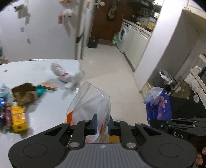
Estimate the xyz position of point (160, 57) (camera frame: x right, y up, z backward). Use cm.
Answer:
(75.1, 48.1, -102.3)

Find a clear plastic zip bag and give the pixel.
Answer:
(90, 100)

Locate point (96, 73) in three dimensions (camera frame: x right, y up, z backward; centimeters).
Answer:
(-10.5, 34.6, -162.7)

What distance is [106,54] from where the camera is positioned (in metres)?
2.162

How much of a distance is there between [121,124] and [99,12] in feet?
9.910

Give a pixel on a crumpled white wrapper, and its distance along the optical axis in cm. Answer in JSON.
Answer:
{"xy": [67, 76], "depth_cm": 36.9}

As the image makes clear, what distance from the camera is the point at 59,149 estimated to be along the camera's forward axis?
2.01 inches

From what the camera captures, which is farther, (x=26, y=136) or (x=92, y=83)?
(x=92, y=83)

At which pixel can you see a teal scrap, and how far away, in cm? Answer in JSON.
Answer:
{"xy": [40, 90], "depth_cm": 32.7}

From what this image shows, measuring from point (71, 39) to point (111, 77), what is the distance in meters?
0.956

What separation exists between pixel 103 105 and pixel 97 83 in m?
1.369

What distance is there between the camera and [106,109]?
0.440 feet

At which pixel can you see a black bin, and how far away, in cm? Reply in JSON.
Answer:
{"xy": [92, 42], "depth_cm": 216.1}

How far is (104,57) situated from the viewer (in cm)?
205.5

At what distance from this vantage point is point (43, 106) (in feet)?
0.992

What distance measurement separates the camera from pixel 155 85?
48.89 inches

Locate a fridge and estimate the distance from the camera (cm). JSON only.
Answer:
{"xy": [38, 32], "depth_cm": 70.4}

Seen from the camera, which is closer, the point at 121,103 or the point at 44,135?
the point at 44,135

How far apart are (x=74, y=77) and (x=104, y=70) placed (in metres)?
1.422

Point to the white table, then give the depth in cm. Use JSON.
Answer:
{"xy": [45, 113], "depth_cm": 28.7}

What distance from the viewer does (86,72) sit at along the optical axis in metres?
1.605

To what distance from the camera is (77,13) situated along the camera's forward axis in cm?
65.0
